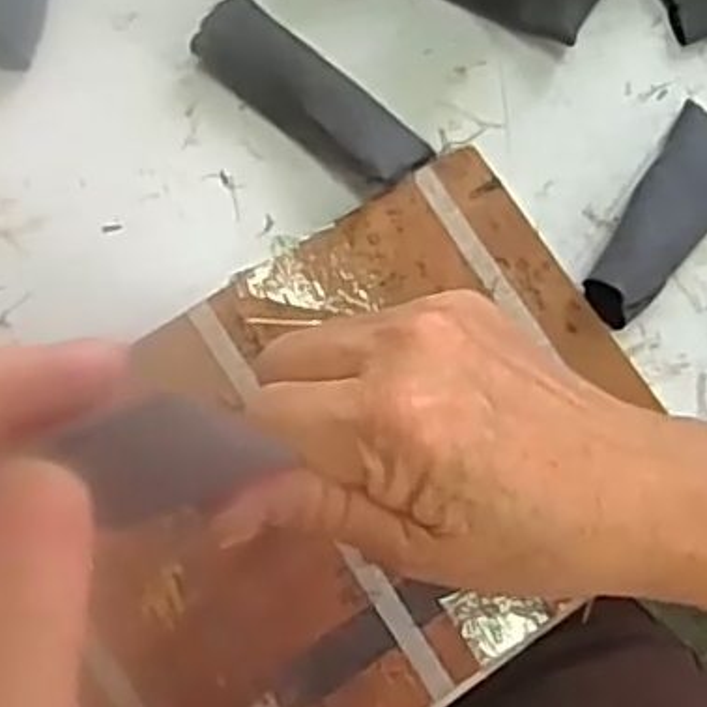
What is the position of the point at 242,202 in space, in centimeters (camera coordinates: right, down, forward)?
(-4.7, -6.4, 44.6)

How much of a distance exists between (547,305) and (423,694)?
16.0 centimetres

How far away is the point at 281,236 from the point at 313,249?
0.02m

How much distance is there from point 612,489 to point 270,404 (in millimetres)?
84

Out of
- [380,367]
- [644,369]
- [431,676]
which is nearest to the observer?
[380,367]

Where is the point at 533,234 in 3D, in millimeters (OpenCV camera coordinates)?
(76, -50, 437)

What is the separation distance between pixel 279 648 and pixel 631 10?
0.32 metres

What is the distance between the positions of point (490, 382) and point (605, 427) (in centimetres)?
3.4

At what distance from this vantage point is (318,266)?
1.413 ft

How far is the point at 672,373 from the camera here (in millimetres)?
437

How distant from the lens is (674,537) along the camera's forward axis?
0.25 metres

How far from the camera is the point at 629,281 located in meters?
0.42

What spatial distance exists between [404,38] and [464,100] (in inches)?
1.56

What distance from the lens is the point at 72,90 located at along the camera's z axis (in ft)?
1.49

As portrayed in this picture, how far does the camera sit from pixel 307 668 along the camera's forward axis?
0.40 metres

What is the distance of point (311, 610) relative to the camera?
0.40 metres

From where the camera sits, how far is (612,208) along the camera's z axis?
45.0cm

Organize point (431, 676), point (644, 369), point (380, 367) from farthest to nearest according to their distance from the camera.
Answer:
point (644, 369) > point (431, 676) > point (380, 367)

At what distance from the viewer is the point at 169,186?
446mm

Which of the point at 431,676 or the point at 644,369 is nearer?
the point at 431,676

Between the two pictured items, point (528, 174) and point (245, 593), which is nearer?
point (245, 593)

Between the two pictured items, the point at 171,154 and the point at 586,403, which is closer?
the point at 586,403

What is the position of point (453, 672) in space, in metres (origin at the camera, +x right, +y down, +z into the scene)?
(0.038, 0.119, 0.396)
